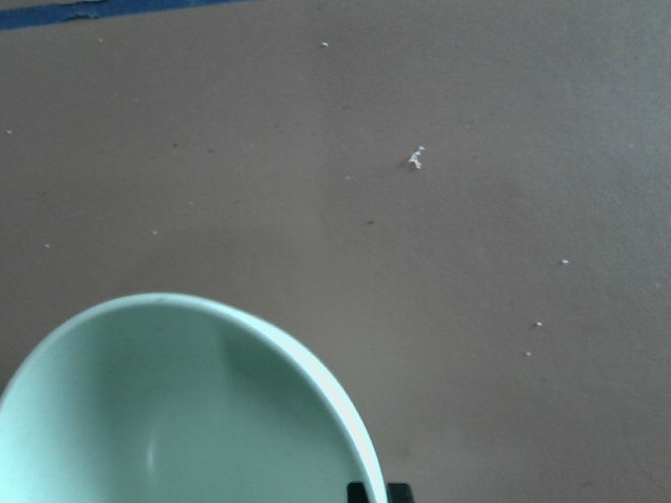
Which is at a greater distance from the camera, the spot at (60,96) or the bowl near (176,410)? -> the spot at (60,96)
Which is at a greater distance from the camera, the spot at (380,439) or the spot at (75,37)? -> the spot at (75,37)
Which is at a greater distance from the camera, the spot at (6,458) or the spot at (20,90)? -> the spot at (20,90)
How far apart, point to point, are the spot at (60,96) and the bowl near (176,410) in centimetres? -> 15.6 centimeters
